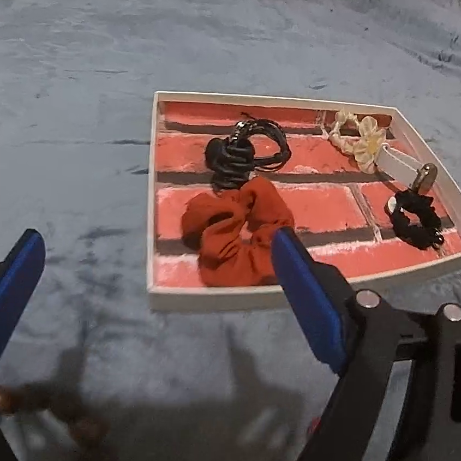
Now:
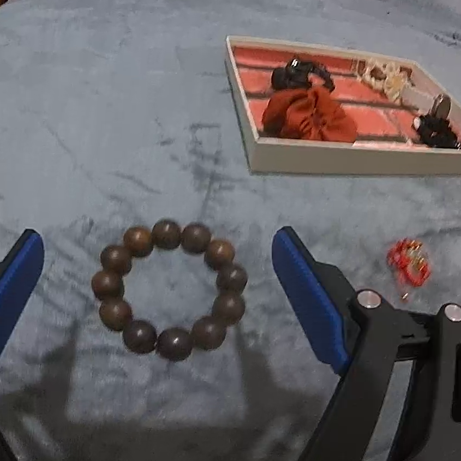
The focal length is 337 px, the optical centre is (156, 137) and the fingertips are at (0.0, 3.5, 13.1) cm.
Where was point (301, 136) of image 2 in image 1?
[222, 263]
